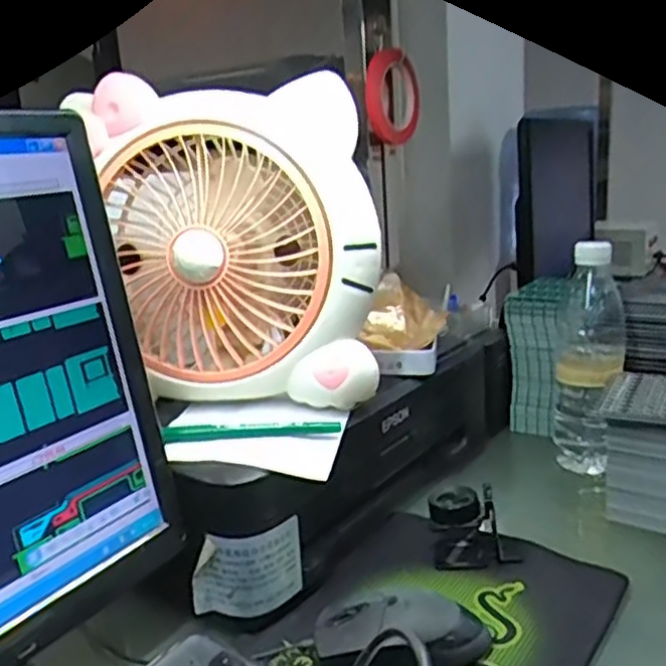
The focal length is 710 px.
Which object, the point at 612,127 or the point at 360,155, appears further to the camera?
the point at 612,127

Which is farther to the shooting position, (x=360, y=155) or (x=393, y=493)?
(x=360, y=155)

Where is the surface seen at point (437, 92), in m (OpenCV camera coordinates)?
(0.262, -0.606, 1.787)

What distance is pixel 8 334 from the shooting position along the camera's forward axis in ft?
1.303

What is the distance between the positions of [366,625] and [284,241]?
0.281m

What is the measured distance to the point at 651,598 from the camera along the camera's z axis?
0.528 metres

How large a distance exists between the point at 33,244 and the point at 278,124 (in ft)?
0.689

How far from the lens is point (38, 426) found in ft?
1.339

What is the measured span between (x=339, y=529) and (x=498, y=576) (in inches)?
5.25

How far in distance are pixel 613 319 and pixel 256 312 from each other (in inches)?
14.14

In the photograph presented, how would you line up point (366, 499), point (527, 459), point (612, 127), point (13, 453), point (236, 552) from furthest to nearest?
point (612, 127) → point (527, 459) → point (366, 499) → point (236, 552) → point (13, 453)

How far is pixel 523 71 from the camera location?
2176 mm

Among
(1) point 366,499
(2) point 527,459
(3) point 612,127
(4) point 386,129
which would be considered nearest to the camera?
(1) point 366,499

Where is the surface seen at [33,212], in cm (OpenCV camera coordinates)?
(-17.5, -7.0, 41.5)

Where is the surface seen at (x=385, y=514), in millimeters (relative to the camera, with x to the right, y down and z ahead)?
(48, 166, 649)

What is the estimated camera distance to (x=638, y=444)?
1.868ft

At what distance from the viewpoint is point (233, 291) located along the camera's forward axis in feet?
1.774

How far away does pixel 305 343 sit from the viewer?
552 mm

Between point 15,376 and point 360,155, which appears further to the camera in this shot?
point 360,155

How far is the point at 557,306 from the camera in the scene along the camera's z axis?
743 millimetres

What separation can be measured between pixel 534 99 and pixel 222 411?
1947 millimetres

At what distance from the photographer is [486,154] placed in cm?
207.5

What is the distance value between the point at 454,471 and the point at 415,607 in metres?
0.255
